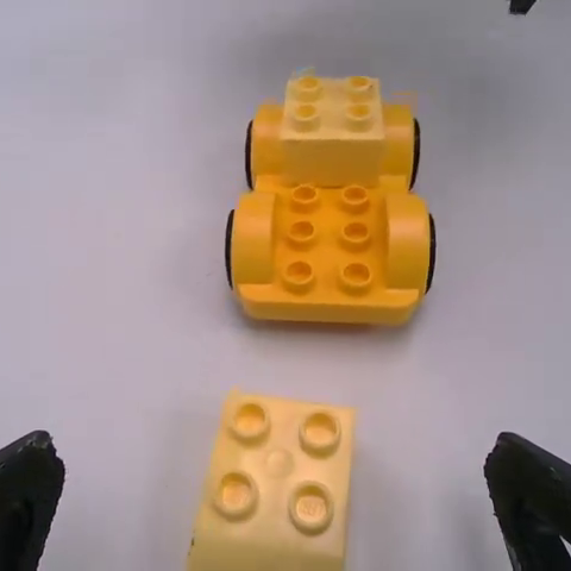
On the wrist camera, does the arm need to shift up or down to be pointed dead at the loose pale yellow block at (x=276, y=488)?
down
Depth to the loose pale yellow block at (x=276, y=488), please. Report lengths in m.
around 0.102 m
